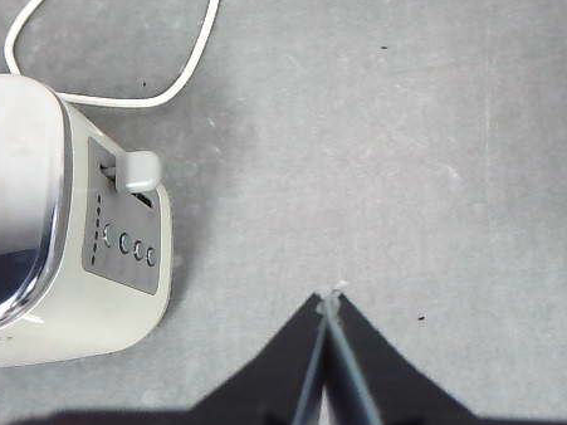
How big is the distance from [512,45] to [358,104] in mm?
147

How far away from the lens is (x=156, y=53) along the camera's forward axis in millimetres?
551

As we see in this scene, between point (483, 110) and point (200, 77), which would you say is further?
point (200, 77)

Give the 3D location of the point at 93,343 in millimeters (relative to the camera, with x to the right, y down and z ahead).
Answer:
(-130, 91, 412)

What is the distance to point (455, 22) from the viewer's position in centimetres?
50.4

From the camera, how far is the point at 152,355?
0.468m

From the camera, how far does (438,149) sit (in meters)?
0.473

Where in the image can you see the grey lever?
[135,169]

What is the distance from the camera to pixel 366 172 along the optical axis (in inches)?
18.86

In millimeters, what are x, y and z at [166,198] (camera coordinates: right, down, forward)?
(-95, -12, 475)

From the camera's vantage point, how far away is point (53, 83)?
0.562m

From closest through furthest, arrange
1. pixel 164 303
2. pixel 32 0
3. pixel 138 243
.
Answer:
1. pixel 138 243
2. pixel 164 303
3. pixel 32 0

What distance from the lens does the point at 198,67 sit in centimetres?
53.9

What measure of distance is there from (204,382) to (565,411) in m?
0.270

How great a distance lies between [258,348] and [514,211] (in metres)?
0.233

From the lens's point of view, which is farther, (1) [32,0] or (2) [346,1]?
(1) [32,0]

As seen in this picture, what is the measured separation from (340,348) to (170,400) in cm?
38.4

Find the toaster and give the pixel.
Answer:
(39, 235)

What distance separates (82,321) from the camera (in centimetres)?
36.5
